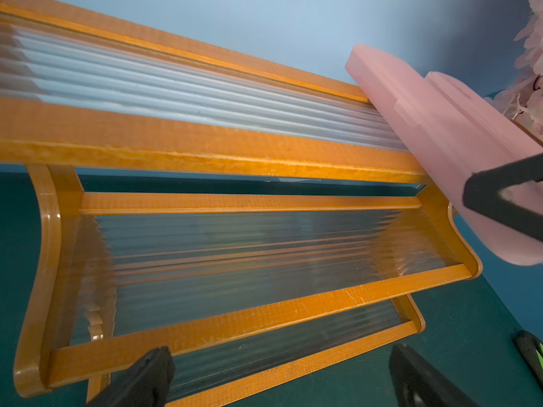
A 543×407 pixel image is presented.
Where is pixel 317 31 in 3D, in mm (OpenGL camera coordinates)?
(68, 234, -350)

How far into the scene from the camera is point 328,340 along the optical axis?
0.34 metres

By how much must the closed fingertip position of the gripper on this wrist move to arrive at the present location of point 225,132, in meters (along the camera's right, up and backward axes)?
(-0.024, 0.086, -0.012)

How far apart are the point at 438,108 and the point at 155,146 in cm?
18.6

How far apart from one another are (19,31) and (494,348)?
0.76 meters

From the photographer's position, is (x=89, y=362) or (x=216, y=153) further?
(x=89, y=362)

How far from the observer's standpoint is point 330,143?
0.13 m

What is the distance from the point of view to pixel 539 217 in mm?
85

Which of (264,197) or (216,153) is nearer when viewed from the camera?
(216,153)

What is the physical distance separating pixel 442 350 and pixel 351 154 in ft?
1.58

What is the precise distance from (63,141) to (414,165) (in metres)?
0.17

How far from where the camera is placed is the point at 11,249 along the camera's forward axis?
30.1 centimetres

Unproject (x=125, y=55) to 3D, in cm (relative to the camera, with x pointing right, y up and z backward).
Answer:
(-7.3, 6.9, -12.4)

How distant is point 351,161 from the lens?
0.406 feet

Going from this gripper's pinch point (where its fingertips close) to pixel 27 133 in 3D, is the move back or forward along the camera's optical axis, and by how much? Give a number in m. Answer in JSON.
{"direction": "back", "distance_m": 0.018}

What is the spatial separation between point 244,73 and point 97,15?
77mm

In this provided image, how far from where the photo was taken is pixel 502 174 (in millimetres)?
97

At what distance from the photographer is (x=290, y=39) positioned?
348 mm

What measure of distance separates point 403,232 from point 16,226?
0.54 metres

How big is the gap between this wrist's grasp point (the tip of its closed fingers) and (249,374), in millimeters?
244

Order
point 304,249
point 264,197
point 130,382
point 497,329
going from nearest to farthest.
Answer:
point 130,382 < point 304,249 < point 264,197 < point 497,329

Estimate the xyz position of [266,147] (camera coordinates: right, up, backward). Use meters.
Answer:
(-0.002, 0.024, -0.107)

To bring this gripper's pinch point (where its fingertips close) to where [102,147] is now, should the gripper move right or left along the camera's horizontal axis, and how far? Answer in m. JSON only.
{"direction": "left", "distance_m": 0.060}

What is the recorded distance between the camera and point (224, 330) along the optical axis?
0.579 ft

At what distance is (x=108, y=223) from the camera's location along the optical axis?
0.20 m

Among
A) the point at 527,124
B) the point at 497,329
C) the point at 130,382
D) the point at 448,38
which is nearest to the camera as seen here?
the point at 130,382

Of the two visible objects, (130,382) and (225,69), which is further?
(225,69)
